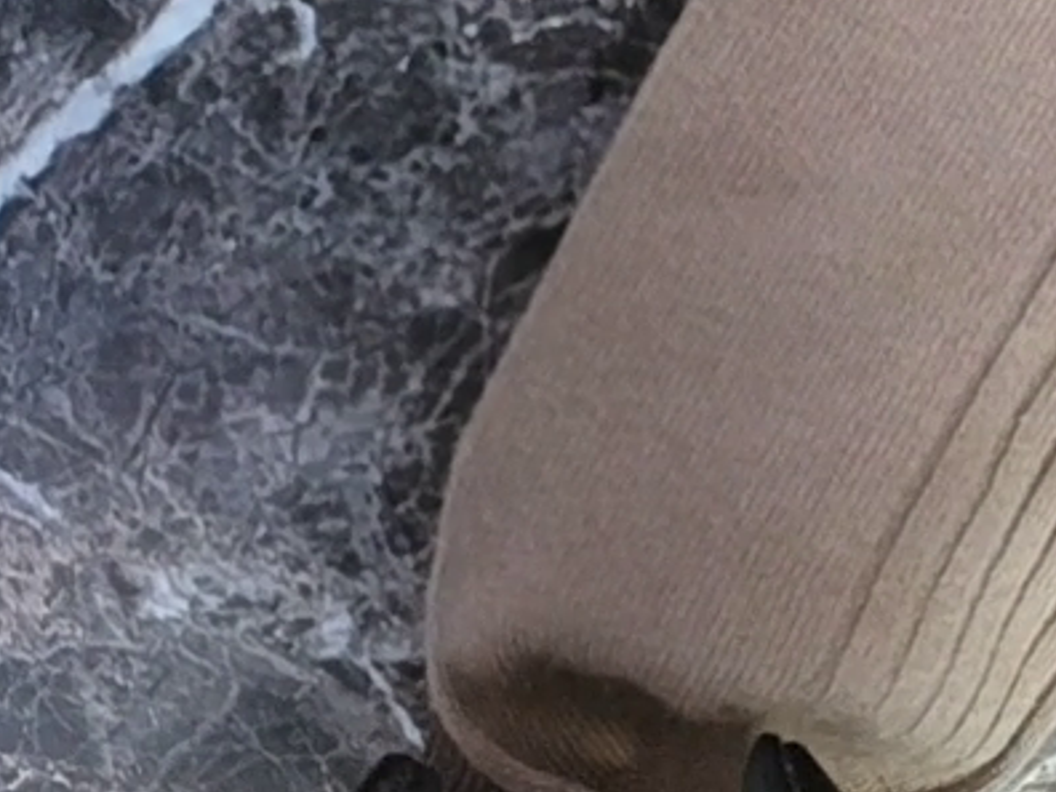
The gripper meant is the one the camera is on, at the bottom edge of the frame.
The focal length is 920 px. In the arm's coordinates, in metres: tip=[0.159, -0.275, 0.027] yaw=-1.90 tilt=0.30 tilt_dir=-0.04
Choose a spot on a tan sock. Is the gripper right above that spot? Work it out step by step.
Tan sock: pixel (972, 220)
Where the gripper would land: (595, 751)
Error right in the picture: about 0.040 m
Error up in the picture: about 0.059 m
Picture right, in the arm's axes = (cos(yaw), sin(yaw)) = (cos(-1.90), sin(-1.90)) = (-0.323, -0.946)
Picture up, in the arm's axes = (-sin(yaw), cos(yaw)) = (0.946, -0.323)
Move = error right * picture right + error up * picture up = 0.040 * (-0.323, -0.946) + 0.059 * (0.946, -0.323) = (0.043, -0.057) m
Target = tip + move = (0.159, -0.275) + (0.043, -0.057) = (0.202, -0.332) m
Length of the move = sqrt(0.043^2 + (-0.057)^2) = 0.071 m
Lined up (within 0.02 m)? 0.071 >= 0.02, so no
